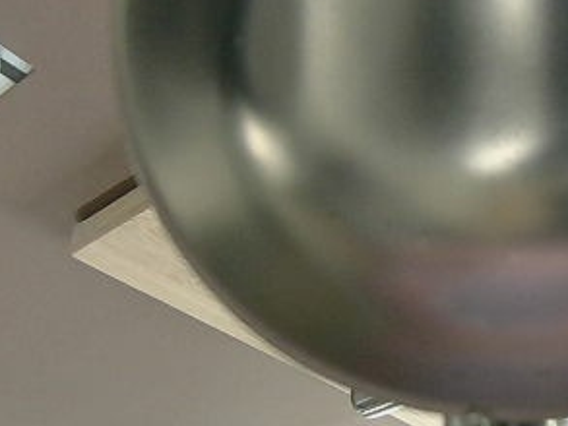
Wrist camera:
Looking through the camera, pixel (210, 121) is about 11.0 centimetres away.
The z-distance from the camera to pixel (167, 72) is 11.4 centimetres.
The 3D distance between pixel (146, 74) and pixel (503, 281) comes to 5.1 centimetres.
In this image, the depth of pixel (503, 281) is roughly 9.6 centimetres.
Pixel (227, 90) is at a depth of 11.0 centimetres.
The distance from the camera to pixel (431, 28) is 10.4 centimetres.
